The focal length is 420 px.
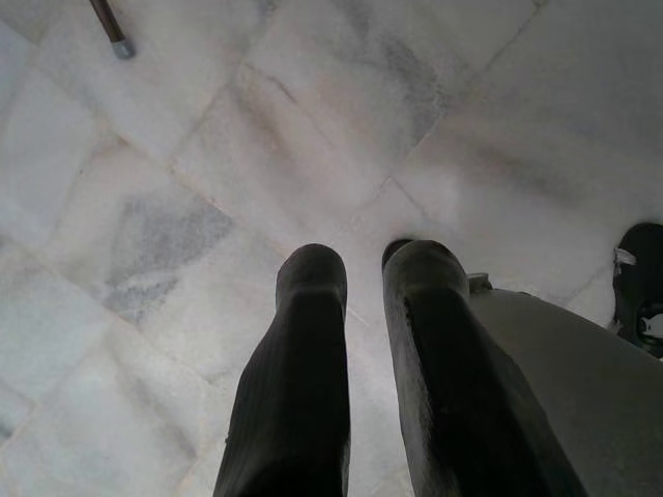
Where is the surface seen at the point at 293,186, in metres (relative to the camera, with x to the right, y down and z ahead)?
(-0.055, -0.087, 0.596)

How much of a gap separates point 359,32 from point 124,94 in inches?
13.58

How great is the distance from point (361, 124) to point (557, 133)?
0.877 feet

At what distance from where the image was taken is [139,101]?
23.60 inches

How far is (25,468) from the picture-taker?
0.703 meters

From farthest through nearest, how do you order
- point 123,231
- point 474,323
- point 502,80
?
1. point 123,231
2. point 502,80
3. point 474,323

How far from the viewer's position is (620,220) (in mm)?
559

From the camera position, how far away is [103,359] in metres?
0.664

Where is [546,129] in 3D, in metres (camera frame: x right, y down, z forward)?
(0.289, -0.160, 0.563)

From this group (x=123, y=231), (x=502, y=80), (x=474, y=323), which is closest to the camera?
(x=474, y=323)

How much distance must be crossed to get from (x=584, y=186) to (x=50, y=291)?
0.804 metres

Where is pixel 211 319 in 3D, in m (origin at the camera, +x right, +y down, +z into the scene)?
(-0.183, 0.108, 0.635)

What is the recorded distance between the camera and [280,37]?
1.875 feet

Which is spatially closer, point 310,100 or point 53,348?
point 310,100

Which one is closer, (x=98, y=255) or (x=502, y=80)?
(x=502, y=80)

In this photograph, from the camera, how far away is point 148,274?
636mm

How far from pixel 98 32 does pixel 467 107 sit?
0.527 metres

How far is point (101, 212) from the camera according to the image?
63.0 centimetres

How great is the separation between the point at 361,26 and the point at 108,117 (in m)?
0.383

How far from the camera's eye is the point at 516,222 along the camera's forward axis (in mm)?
570

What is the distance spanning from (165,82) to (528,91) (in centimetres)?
50.2

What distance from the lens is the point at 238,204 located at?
0.607 m
